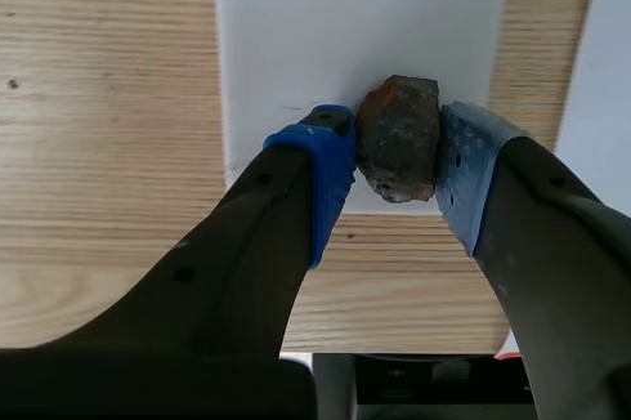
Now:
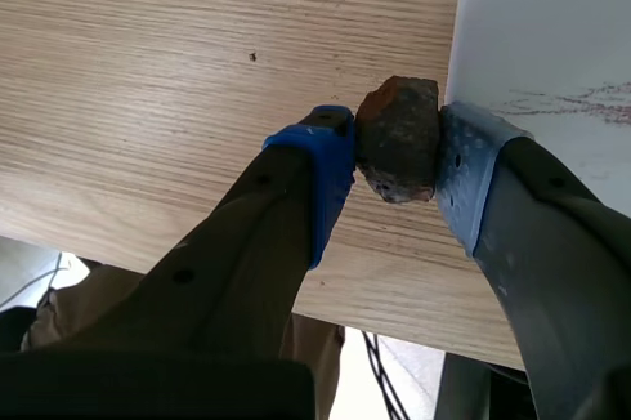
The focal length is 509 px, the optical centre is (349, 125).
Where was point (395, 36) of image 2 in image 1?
[166, 49]
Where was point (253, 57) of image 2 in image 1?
[12, 84]
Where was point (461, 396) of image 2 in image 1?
[331, 386]
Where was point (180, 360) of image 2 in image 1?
on the gripper
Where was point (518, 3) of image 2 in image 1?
[269, 9]
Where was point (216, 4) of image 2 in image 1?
out of view
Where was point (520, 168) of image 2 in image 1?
on the gripper
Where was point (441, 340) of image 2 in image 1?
hidden
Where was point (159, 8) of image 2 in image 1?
out of view
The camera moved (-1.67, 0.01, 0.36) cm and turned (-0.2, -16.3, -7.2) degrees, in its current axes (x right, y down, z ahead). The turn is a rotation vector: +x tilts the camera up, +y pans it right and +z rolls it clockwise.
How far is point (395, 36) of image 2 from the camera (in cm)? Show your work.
In image 1: (166, 49)
Lens distortion: small
Without the rotation = (166, 49) rotated by (0.2, 16.3, 7.2) degrees = (328, 39)
Parallax in x = 328 − 395 = -67 px
Pixels from centre = 328 − 349 = -21 px
Depth = (focal length × move right − pixels from centre × move ahead) ÷ parallax = (509 × (-1.67) − (-21) × 0.36) ÷ (-67) = (-850.03 − (-7.56)) ÷ (-67) = -842.47 ÷ (-67) = 12.6 cm
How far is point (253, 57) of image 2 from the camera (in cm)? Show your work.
In image 1: (12, 84)
Lens distortion: small
Without the rotation = (12, 84) rotated by (0.2, 16.3, 7.2) degrees = (198, 59)
Parallax in x = 198 − 253 = -55 px
Pixels from centre = 198 − 349 = -151 px
Depth = (focal length × move right − pixels from centre × move ahead) ÷ parallax = (509 × (-1.67) − (-151) × 0.36) ÷ (-55) = (-850.03 − (-54.36)) ÷ (-55) = -795.67 ÷ (-55) = 14.5 cm
